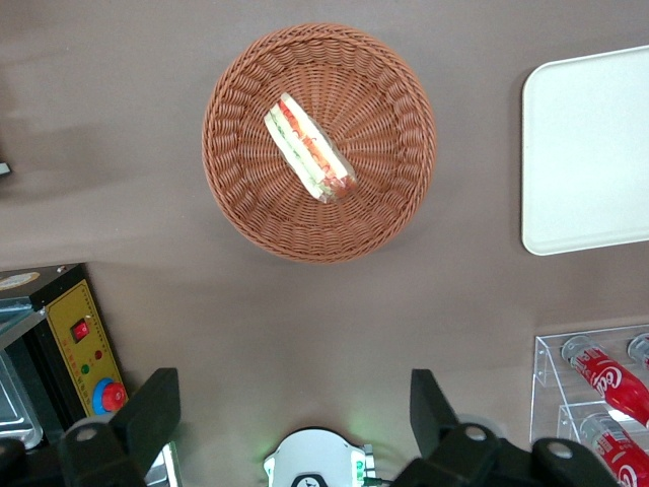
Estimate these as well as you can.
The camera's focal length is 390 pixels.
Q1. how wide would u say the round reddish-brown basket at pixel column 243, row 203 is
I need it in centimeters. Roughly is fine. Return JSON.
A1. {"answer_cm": 29}

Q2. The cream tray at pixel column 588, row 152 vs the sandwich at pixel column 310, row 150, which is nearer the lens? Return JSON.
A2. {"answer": "sandwich"}

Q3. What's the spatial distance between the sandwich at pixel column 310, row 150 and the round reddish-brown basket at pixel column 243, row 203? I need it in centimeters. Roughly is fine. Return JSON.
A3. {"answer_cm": 14}

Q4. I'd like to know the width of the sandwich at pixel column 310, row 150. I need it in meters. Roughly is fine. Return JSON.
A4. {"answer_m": 0.05}

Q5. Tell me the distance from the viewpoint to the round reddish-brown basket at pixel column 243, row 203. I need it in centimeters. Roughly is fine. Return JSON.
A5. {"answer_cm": 54}

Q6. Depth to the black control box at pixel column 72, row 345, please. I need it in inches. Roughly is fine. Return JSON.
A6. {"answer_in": 22}

